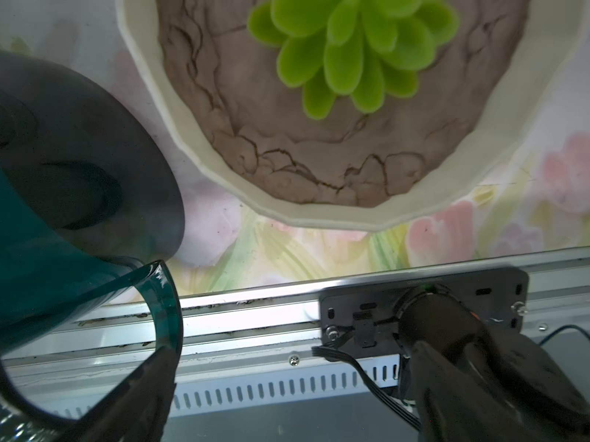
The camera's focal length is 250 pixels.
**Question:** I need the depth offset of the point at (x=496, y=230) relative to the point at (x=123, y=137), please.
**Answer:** Close to 6.1 centimetres.

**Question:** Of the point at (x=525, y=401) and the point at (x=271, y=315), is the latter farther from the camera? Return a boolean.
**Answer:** true

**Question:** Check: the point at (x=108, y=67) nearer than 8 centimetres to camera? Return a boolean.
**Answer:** false

